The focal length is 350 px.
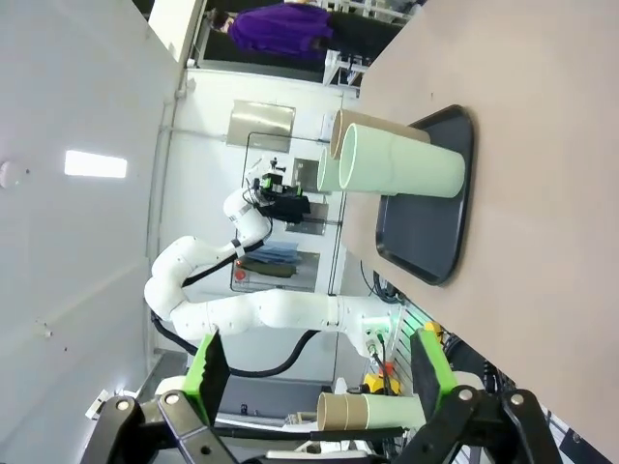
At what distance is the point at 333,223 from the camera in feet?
14.497

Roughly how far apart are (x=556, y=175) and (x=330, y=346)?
4478 mm

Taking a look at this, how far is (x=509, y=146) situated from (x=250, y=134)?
13.679 feet

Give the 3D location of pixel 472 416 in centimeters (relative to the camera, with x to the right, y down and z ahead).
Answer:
(4.3, 4.8, 8.2)

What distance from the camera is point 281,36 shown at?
2.138m

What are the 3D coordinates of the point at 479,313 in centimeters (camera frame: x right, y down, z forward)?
(19.4, 8.5, 38.0)

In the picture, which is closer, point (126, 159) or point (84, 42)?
point (84, 42)

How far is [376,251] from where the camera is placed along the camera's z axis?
30.75 inches

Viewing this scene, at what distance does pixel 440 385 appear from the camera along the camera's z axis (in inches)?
3.84

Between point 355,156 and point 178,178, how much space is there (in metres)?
4.171

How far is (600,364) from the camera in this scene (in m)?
0.195

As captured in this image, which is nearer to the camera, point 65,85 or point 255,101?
point 65,85

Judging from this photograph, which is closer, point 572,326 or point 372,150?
point 572,326

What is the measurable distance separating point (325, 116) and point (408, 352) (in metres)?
3.870

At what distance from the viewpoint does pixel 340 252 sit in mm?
4474

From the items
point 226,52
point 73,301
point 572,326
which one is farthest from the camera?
point 226,52

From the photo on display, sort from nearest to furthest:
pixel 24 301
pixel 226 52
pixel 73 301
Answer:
1. pixel 24 301
2. pixel 73 301
3. pixel 226 52

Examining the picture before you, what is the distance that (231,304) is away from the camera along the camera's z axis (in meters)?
0.938

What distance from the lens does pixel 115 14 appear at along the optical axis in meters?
2.034

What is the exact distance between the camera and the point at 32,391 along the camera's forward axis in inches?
63.41

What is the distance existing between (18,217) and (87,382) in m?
1.671

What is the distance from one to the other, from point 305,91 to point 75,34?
302.1 cm

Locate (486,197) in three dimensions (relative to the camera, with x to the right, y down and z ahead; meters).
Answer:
(0.208, -0.054, 0.392)
